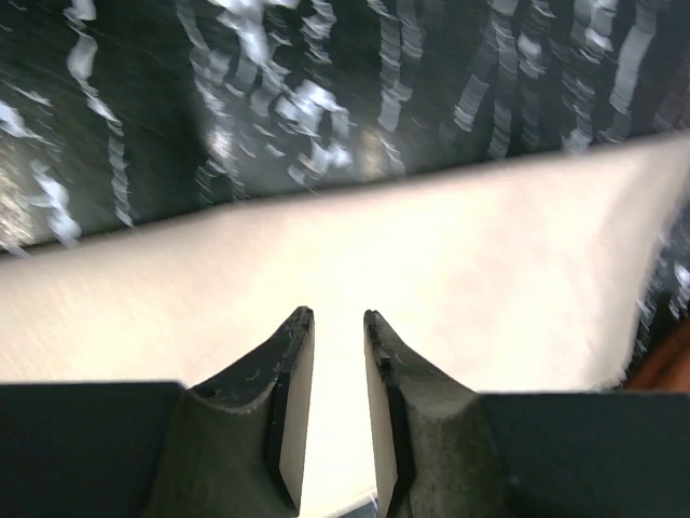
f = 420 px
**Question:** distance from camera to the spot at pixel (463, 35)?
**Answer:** approximately 0.216 m

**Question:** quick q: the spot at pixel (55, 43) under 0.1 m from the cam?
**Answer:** no

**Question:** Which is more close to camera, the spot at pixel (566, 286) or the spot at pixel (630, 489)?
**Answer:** the spot at pixel (630, 489)

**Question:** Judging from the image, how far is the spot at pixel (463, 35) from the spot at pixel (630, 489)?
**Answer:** approximately 0.233 m

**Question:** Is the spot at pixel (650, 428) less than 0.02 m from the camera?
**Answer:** no

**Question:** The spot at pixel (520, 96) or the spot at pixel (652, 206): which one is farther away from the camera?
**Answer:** the spot at pixel (652, 206)

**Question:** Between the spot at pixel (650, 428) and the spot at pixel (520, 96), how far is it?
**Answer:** approximately 0.253 m

